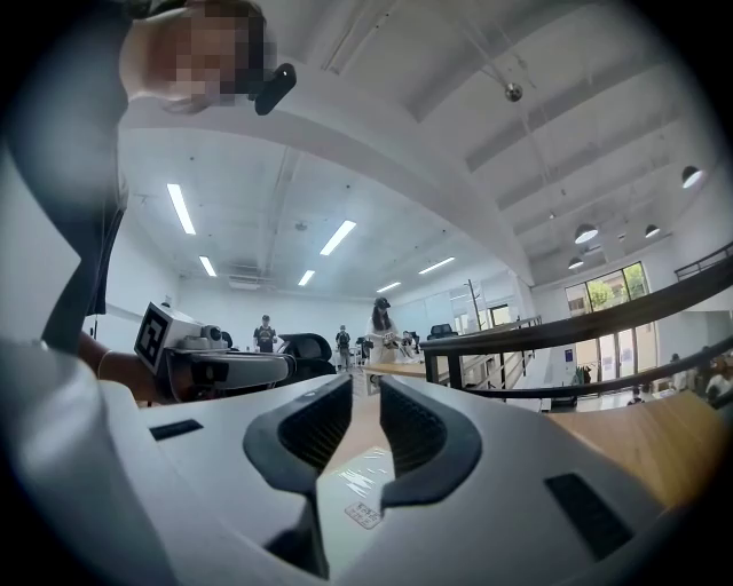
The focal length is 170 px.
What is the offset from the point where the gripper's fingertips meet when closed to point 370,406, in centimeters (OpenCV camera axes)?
(3.2, 48.6, 60.7)

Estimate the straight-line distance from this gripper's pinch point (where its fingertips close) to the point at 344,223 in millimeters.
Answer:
2844

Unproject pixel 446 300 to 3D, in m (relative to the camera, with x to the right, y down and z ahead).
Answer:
(2.758, 0.332, 5.568)

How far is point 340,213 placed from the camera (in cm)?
360.7

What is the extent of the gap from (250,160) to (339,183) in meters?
1.54

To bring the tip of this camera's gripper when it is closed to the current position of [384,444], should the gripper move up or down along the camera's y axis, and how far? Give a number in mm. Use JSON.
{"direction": "down", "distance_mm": 399}

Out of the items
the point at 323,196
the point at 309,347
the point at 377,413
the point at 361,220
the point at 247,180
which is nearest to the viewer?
the point at 377,413

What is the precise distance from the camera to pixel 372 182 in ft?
9.52

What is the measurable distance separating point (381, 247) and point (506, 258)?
337.1cm

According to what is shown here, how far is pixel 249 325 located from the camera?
5038 mm

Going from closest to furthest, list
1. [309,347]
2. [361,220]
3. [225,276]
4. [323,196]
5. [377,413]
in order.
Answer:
[377,413]
[309,347]
[323,196]
[361,220]
[225,276]

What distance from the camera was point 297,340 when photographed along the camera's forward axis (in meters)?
0.84

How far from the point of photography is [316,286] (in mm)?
6355

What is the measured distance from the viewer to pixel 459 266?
5.58m

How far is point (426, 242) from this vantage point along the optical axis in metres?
5.06

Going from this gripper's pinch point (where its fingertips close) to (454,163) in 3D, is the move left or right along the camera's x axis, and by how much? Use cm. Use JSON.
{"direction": "right", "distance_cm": 158.8}

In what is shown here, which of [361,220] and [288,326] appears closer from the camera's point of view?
[361,220]

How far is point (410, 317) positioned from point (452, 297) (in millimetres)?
1663

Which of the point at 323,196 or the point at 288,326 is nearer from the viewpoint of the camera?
the point at 323,196

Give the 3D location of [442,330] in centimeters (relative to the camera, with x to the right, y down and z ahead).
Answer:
(128.3, 65.4, 268.4)

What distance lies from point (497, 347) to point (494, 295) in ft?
22.40

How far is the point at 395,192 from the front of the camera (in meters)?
3.19

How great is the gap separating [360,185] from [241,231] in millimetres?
2879

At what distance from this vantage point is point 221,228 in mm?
3125

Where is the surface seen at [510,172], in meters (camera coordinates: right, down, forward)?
(2.889, -2.364, 2.426)

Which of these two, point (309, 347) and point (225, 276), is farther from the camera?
point (225, 276)

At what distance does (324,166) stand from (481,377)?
3656 mm
